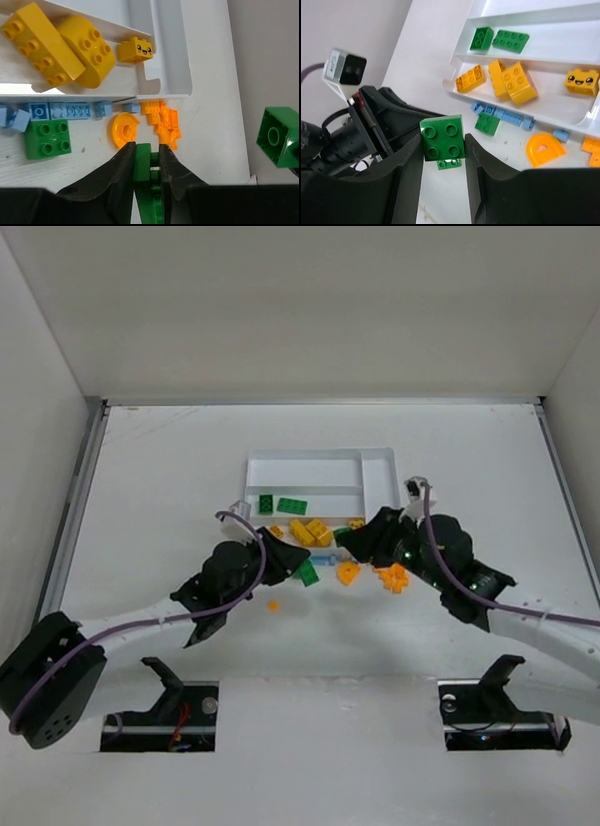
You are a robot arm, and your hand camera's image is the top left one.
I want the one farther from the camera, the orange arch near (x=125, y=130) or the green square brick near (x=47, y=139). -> The orange arch is farther.
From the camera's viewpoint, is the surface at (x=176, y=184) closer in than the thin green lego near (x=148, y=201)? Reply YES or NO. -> YES
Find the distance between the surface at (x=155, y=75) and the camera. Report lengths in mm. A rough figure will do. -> Roughly 354 mm.
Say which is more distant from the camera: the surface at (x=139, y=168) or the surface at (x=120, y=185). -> It's the surface at (x=139, y=168).
